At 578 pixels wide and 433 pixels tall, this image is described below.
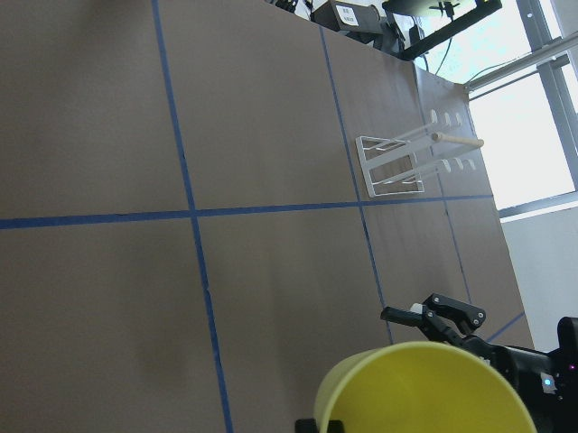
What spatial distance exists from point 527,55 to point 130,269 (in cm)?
134.5

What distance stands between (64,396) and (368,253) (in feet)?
1.882

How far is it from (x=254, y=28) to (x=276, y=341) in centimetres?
53.4

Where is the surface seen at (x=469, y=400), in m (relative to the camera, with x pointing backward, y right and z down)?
(-0.223, 0.096, 0.097)

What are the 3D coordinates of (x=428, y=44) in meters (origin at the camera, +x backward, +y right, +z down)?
(-1.275, 0.422, -0.530)

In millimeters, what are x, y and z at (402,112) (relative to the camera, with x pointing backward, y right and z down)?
(-1083, 291, -275)

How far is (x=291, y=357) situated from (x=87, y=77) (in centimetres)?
46.4

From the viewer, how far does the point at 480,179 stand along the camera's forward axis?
138.0 centimetres

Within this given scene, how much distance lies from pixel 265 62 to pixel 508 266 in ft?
3.521

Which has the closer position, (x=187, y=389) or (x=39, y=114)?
(x=39, y=114)

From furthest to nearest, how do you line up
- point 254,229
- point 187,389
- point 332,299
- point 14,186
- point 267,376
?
1. point 332,299
2. point 254,229
3. point 267,376
4. point 187,389
5. point 14,186

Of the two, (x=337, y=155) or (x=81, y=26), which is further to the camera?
(x=337, y=155)

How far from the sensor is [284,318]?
0.630 m

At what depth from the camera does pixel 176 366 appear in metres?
0.494

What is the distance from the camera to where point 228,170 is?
0.623 meters

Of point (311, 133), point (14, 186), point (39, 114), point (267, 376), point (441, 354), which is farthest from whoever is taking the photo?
point (311, 133)

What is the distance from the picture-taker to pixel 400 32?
134.2 cm

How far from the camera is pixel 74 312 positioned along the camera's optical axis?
432 millimetres

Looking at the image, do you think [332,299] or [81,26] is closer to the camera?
[81,26]

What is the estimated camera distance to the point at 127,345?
46.1 cm

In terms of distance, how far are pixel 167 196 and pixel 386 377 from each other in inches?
15.37

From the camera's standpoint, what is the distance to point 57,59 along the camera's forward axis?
0.482 meters

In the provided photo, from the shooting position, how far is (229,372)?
543mm
